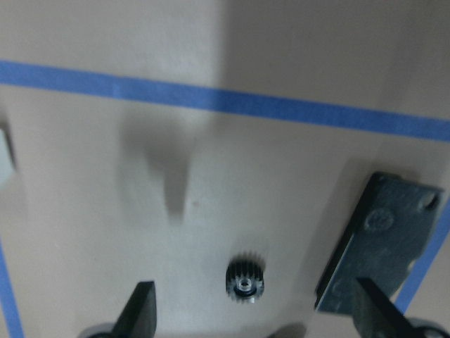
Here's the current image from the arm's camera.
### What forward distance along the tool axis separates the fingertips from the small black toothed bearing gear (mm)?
23 mm along the approach axis.

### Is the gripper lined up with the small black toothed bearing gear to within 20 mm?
Yes

